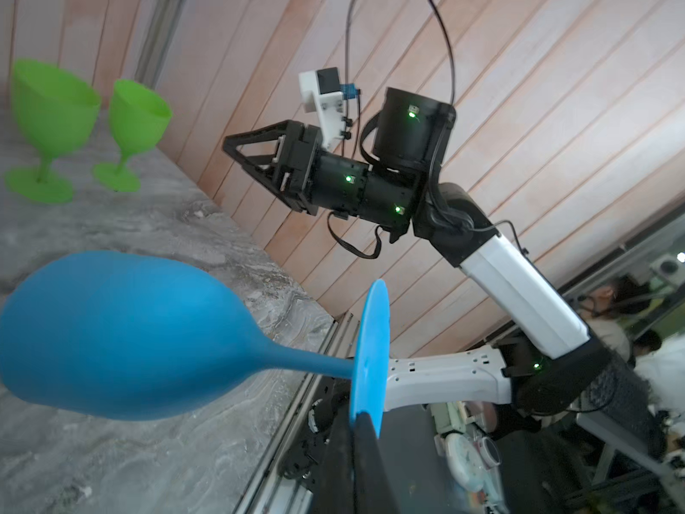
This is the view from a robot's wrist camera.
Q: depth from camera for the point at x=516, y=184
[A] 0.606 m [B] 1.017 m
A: [A] 0.606 m
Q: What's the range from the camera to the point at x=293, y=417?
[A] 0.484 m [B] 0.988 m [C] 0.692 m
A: [A] 0.484 m
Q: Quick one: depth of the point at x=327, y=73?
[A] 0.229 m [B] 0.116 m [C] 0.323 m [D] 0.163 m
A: [C] 0.323 m
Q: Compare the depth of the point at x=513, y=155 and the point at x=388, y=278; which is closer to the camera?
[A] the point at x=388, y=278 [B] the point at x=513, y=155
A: [B] the point at x=513, y=155
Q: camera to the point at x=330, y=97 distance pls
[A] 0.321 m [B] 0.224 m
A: [A] 0.321 m
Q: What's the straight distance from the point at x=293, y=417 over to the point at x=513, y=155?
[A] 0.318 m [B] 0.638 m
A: [B] 0.638 m
